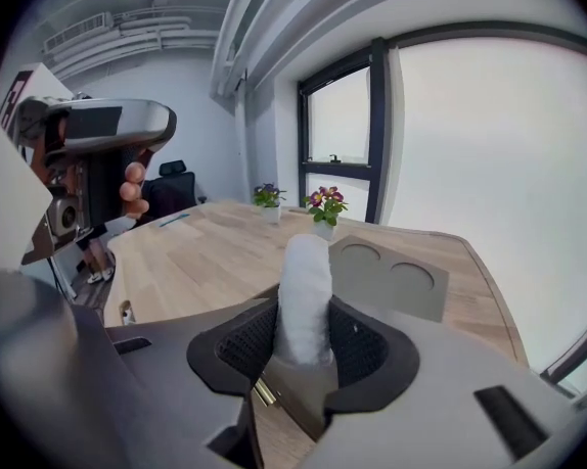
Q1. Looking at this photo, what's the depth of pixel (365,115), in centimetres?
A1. In this image, the depth of pixel (365,115) is roughly 80.8 centimetres.

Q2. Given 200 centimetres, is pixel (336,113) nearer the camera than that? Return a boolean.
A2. True

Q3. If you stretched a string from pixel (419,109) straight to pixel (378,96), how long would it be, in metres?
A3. The distance from pixel (419,109) to pixel (378,96) is 0.246 metres.

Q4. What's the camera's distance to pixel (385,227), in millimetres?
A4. Measured from the camera, pixel (385,227) is 514 millimetres away.

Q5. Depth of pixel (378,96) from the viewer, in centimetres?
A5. Pixel (378,96) is at a depth of 61.2 centimetres.

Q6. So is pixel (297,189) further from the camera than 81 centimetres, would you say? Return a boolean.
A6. True

